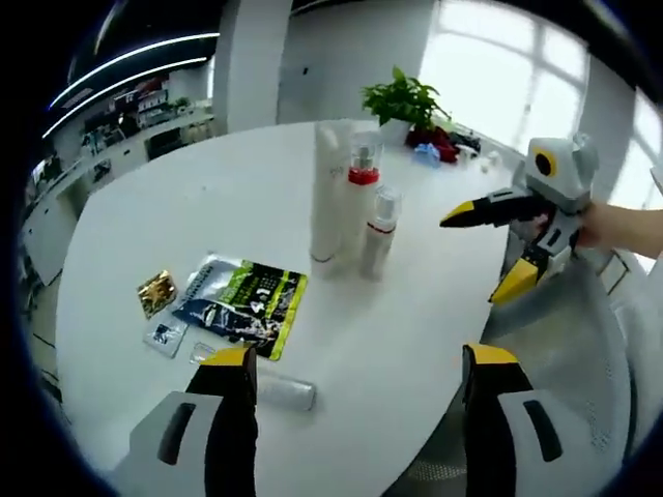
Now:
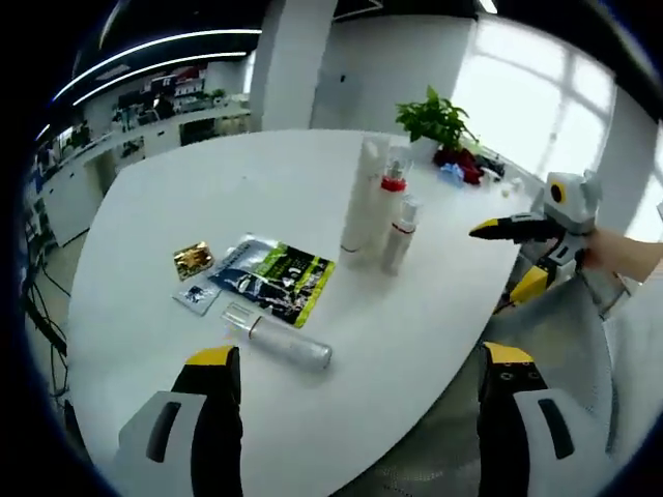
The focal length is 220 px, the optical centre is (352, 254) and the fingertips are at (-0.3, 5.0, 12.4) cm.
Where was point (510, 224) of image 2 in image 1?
[488, 205]
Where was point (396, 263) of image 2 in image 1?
[377, 266]
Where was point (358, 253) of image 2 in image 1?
[332, 261]
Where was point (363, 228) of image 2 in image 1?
[333, 232]
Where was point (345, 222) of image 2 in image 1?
[311, 227]
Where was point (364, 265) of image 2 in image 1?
[340, 273]
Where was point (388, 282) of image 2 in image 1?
[371, 288]
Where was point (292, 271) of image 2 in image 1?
[261, 293]
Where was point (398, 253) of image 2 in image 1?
[378, 255]
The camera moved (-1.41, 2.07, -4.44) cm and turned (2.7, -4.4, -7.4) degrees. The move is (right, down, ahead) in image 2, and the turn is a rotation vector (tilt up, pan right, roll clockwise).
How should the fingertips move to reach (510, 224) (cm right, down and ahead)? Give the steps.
Same point in image 1: (488, 205)
Lens distortion: too large to triangulate
Estimated depth ≈ 24.5 cm
Right of the camera ≈ 21.8 cm
Down from the camera ≈ -4.3 cm
From the fingertips = (right, down, depth) − fingertips = (21.8, -4.3, 24.5) − (-0.3, 5.0, 12.4) = (22.1, -9.3, 12.1) cm
Is that point where the fingertips would close? no
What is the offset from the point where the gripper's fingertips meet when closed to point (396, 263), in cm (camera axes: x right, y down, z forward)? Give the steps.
Same point in image 1: (377, 266)
Lens distortion: small
Without the rotation = (377, 266) rotated by (-2.7, 4.4, 7.4) degrees = (392, 281)
Disparity in y = 281 − 263 = 18 px
Pixels from centre = 281 − 254 = 27 px
Depth = (focal length × move down − pixels from centre × move ahead) / disparity = (220 × 2.07 − 27 × (-4.44)) / 18 = (455.4 − (-119.88)) / 18 = 575.28 / 18 = 32.0 cm
Right of the camera = (x − centre x) × depth / focal length = (396 − 352) × 32.0 / 220 = 6.4 cm
Down from the camera = (y − centre y) × depth / focal length = (263 − 254) × 32.0 / 220 = 1.3 cm
From the fingertips = (right, down, depth) − fingertips = (6.4, 1.3, 32.0) − (-0.3, 5.0, 12.4) = (6.7, -3.7, 19.6) cm
Is that point where the fingertips would close? no
